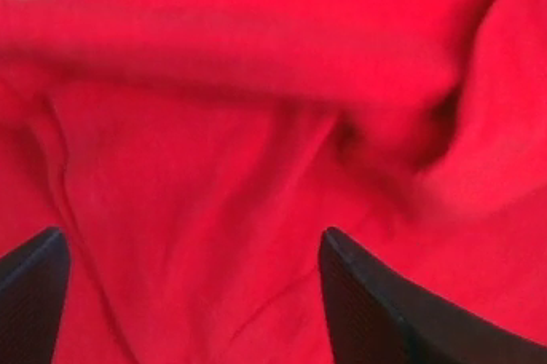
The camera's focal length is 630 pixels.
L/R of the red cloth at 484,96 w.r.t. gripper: right
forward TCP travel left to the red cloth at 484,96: 9.4cm
